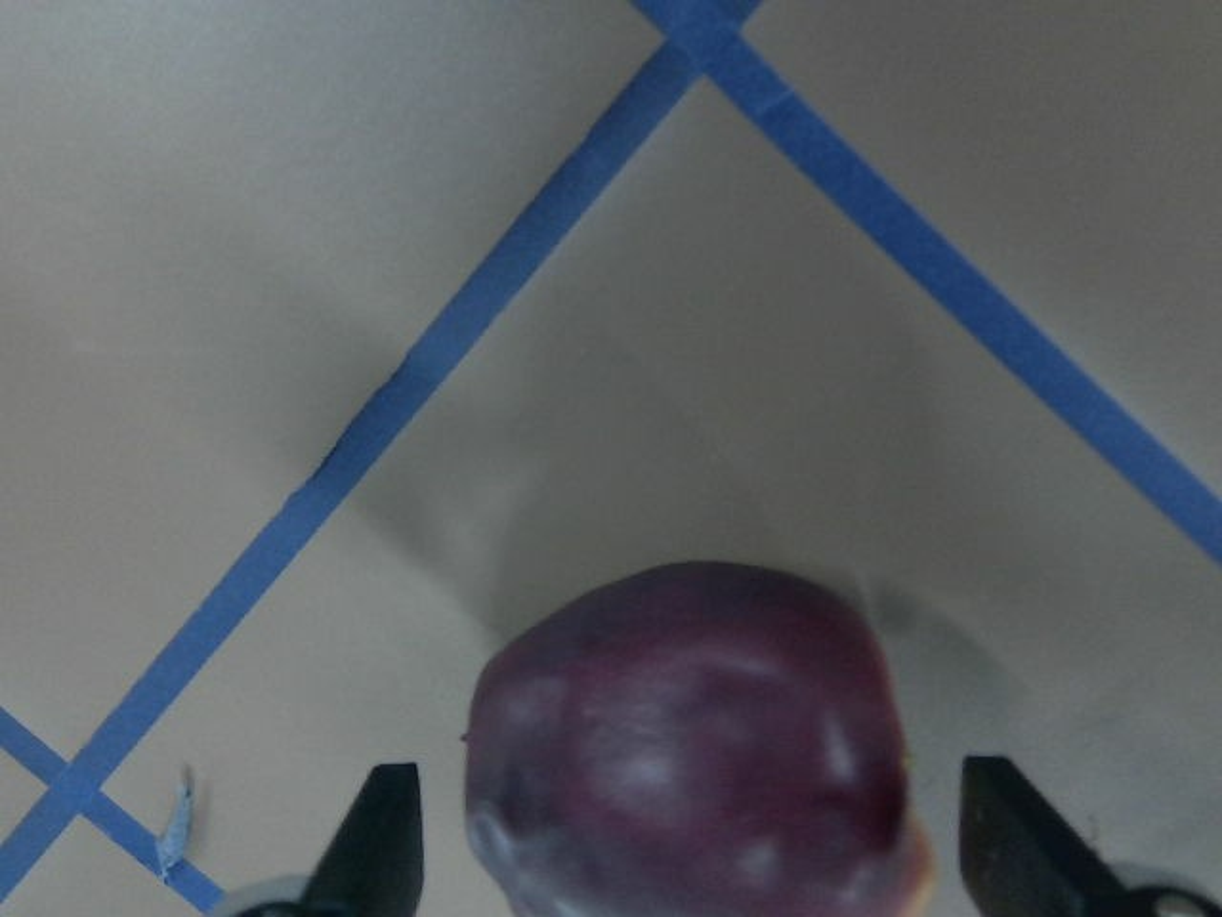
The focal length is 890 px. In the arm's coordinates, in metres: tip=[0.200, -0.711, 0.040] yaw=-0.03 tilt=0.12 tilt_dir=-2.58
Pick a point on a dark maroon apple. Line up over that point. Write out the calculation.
Dark maroon apple: at (684, 744)
Where the gripper would land: (685, 762)
Gap right in the image ≈ -0.001 m
Gap up in the image ≈ 0.002 m
Image right, in the arm's axes = (cos(yaw), sin(yaw)) = (cos(-0.03), sin(-0.03)) = (1.000, -0.030)
Image up, in the arm's axes = (-sin(yaw), cos(yaw)) = (0.030, 1.000)
Move = gap right · image right + gap up · image up = -0.001 · (1.000, -0.030) + 0.002 · (0.030, 1.000) = (-0.001, 0.002) m
Target = tip + move = (0.200, -0.711) + (-0.001, 0.002) = (0.199, -0.709) m
Distance to move = √((-0.001)² + 0.002²) = 0.002 m
Lined up before moving (within 0.02 m)? 0.002 < 0.02, so yes
